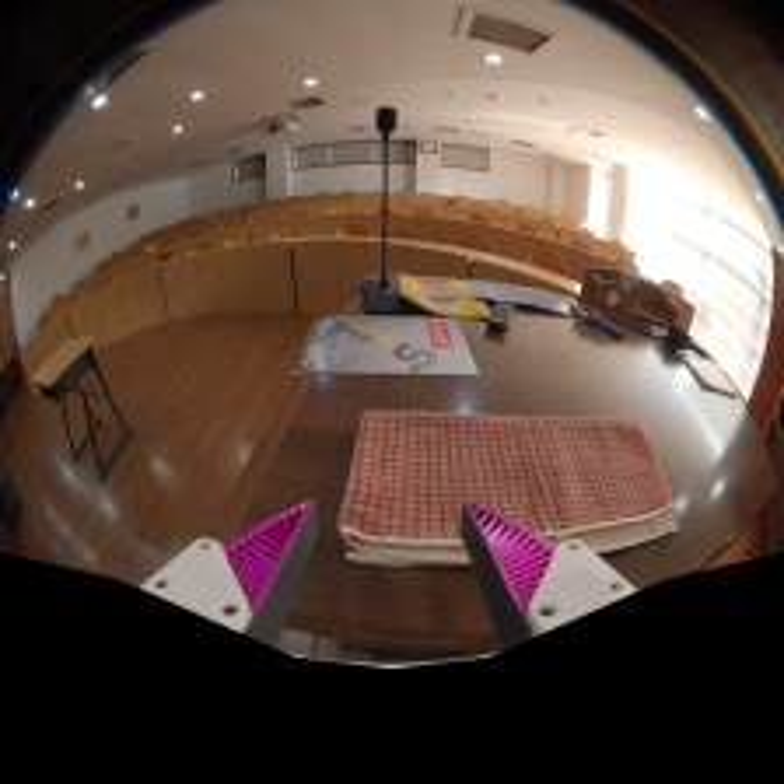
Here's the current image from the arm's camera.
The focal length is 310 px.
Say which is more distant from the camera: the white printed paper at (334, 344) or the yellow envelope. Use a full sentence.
Between the white printed paper at (334, 344) and the yellow envelope, the object deeper in the scene is the yellow envelope.
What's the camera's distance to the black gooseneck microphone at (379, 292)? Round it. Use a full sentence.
The distance from the camera to the black gooseneck microphone at (379, 292) is 26 inches.
